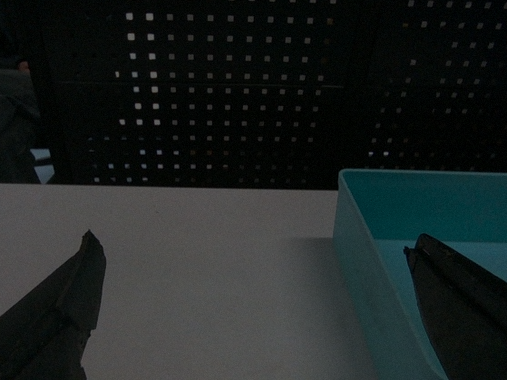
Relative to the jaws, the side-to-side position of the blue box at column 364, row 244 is 0.121 metres right.
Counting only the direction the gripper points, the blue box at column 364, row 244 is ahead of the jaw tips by 0.185 metres.
